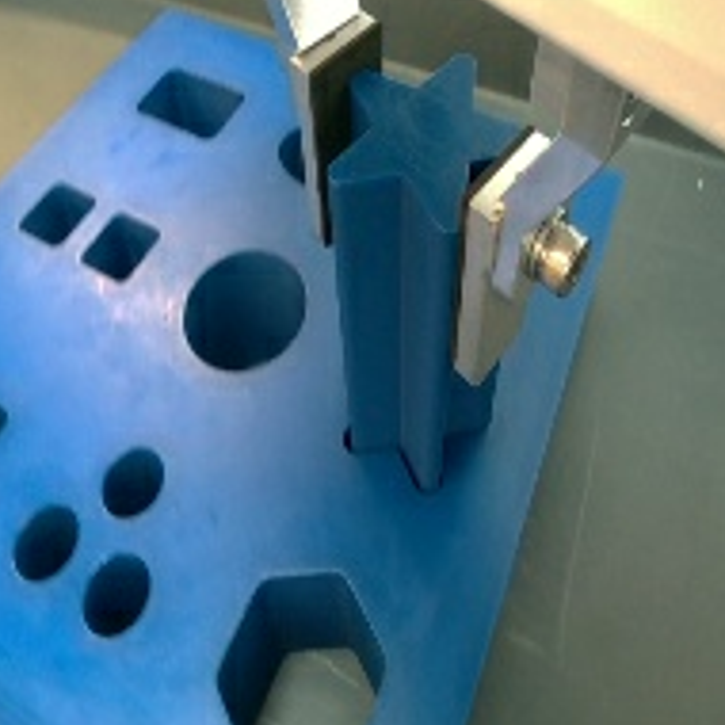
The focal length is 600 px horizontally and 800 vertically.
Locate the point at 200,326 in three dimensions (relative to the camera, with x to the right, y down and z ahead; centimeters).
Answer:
(-6.0, -1.0, 22.1)

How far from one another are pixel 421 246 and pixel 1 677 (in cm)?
13.4

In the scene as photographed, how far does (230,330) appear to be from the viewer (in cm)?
23.6

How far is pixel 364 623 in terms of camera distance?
15.4 cm

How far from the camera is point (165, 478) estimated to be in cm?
17.3

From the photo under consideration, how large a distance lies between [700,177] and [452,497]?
22.9 cm

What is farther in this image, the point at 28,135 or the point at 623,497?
the point at 28,135

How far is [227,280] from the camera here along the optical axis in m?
0.225

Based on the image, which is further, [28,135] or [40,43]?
[40,43]

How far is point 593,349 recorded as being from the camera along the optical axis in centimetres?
25.6

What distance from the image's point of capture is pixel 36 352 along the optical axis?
0.204m

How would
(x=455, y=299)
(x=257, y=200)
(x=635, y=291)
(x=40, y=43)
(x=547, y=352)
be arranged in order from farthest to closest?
(x=40, y=43) > (x=635, y=291) > (x=257, y=200) > (x=547, y=352) > (x=455, y=299)

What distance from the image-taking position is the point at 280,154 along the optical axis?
9.79 inches

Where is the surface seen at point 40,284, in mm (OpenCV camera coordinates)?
(-117, -21, 219)

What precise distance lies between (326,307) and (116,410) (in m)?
0.072

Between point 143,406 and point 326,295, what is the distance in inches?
2.56

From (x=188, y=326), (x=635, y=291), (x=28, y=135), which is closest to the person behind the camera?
(x=188, y=326)

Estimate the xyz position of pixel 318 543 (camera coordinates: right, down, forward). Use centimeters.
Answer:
(-1.2, 3.7, 15.9)

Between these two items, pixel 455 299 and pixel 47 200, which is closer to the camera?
pixel 455 299

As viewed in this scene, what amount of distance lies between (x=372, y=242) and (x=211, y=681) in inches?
3.48

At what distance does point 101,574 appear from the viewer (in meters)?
0.161

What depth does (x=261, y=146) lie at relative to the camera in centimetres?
24.8

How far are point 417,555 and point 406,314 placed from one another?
0.163 ft
